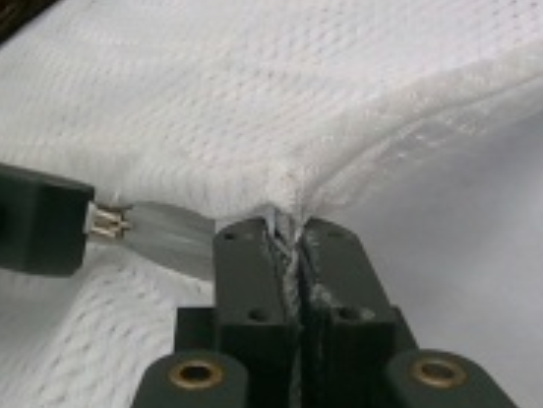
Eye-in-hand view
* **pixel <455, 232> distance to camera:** 16.8 centimetres.
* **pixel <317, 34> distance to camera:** 25.0 centimetres.
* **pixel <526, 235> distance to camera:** 16.1 centimetres.
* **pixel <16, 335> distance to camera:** 18.8 centimetres.
